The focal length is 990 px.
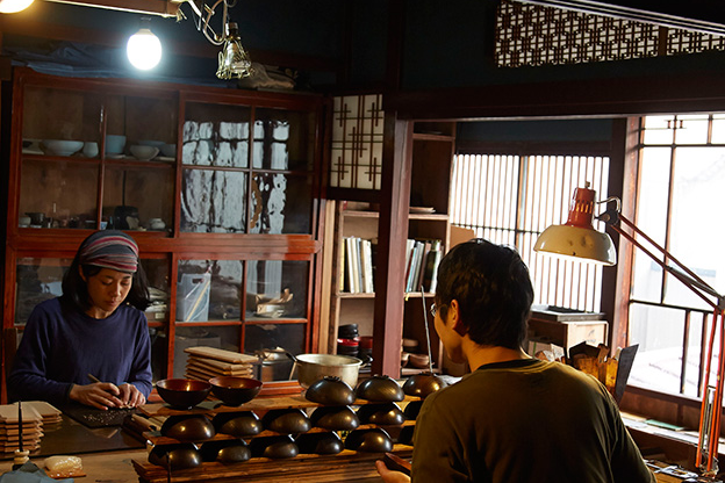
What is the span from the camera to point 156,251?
594 cm

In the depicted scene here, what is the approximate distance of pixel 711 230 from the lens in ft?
17.8

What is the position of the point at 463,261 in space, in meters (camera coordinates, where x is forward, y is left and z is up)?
(2.24, -0.23, -0.05)

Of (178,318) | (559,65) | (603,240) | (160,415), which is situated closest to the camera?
(160,415)

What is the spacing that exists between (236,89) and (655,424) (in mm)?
3180

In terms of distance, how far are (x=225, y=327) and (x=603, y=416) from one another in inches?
173

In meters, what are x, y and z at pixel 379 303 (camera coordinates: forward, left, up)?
(6.20, -0.11, -0.39)

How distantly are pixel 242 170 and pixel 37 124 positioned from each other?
1274mm

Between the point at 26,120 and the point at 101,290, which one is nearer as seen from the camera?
the point at 101,290

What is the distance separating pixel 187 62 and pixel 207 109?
40cm

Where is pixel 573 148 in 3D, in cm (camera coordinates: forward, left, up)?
(601, -128, 57)

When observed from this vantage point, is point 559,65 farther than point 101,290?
Yes

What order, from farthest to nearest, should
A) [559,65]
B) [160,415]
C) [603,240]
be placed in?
[559,65] → [603,240] → [160,415]

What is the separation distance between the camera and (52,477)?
2.73 meters

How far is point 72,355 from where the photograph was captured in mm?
3833

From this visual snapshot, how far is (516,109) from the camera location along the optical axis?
5225mm

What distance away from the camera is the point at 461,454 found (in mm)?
2048

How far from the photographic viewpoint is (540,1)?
1.80 metres

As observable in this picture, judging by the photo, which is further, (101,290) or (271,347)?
(271,347)

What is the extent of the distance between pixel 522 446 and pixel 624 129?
392 centimetres

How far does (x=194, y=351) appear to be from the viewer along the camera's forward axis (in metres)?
3.92

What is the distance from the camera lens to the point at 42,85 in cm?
554

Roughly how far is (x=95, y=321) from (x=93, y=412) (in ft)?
1.68
